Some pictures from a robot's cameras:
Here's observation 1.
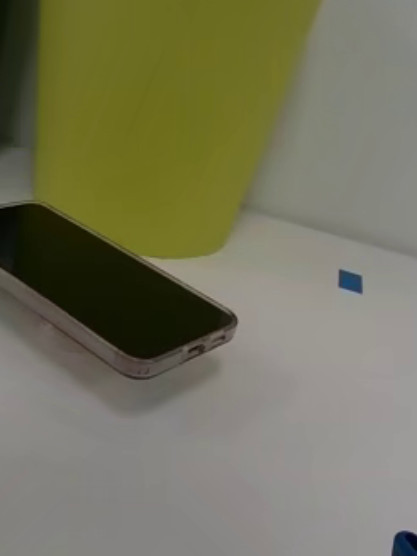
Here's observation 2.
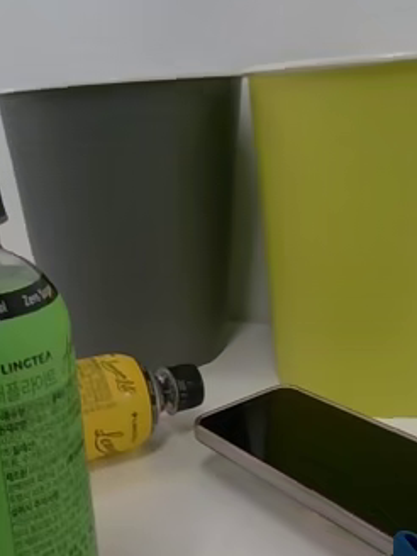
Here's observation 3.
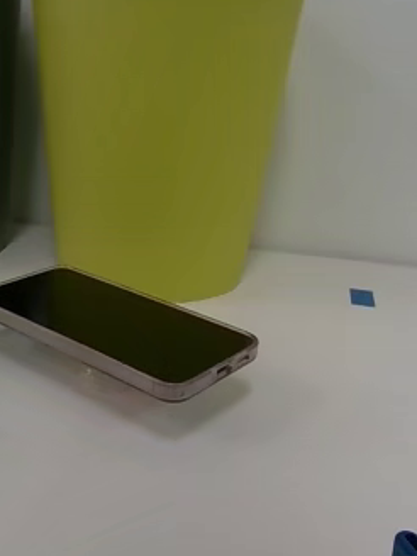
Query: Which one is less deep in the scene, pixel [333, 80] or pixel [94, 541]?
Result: Pixel [94, 541]
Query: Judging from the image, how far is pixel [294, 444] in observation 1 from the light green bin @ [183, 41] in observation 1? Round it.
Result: 0.25 m
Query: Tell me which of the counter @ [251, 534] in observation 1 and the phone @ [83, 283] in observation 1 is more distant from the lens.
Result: The phone
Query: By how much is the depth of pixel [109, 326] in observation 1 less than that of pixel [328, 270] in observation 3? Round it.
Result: 0.33 m
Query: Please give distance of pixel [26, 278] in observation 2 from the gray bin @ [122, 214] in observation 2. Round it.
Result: 0.31 m
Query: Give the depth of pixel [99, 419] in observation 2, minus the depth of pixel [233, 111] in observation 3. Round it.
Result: -0.09 m
